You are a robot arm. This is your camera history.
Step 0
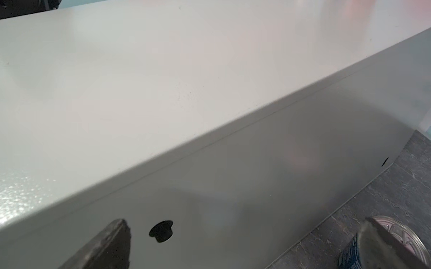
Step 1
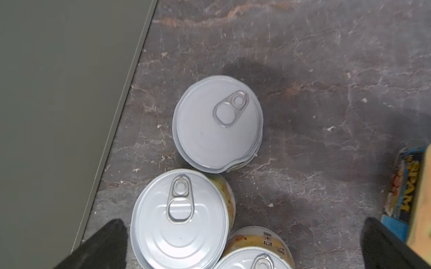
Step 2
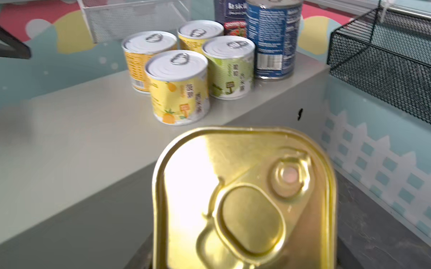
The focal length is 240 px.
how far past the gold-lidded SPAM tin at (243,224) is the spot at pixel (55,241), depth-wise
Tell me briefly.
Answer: Close to 6.5 inches.
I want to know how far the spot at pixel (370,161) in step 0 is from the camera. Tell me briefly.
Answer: About 14.5 inches from the camera.
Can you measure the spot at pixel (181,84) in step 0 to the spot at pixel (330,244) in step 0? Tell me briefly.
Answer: Around 15.9 inches, point to point.
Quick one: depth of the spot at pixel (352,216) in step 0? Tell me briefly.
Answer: Approximately 17.5 inches.
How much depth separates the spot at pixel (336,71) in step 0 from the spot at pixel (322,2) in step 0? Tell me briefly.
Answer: By about 3.0 inches.
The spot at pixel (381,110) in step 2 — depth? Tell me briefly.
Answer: 21.2 inches from the camera.
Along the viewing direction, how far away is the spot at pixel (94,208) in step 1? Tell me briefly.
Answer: 10.9 inches or so.
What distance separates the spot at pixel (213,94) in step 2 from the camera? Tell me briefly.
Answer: 13.6 inches from the camera.
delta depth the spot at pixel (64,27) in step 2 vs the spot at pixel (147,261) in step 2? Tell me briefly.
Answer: My estimate is 22.4 inches.
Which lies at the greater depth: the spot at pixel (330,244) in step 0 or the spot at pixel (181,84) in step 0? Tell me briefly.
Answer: My answer is the spot at pixel (330,244) in step 0.
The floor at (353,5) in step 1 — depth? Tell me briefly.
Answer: Roughly 9.7 inches from the viewpoint.
